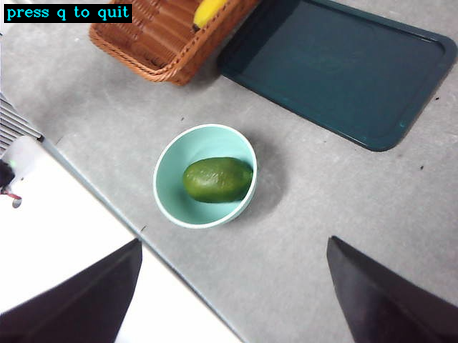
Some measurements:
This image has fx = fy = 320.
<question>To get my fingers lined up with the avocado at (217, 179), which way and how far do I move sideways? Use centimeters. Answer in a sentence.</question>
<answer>It comes to 1.9 centimetres to the left.</answer>
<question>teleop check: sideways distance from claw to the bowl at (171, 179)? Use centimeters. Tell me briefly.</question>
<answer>Close to 7.5 centimetres to the left.</answer>
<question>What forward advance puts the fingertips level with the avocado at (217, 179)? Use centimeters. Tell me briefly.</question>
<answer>Roughly 21.6 centimetres.</answer>
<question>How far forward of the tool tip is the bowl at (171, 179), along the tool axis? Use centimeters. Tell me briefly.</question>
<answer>24.6 centimetres or so.</answer>
